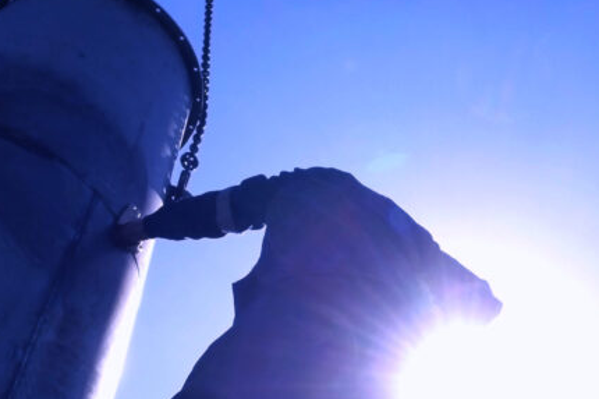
### What's your best estimate of how long the work jacket is in feet? A rough figure will do. Format: JSON
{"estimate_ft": 3}

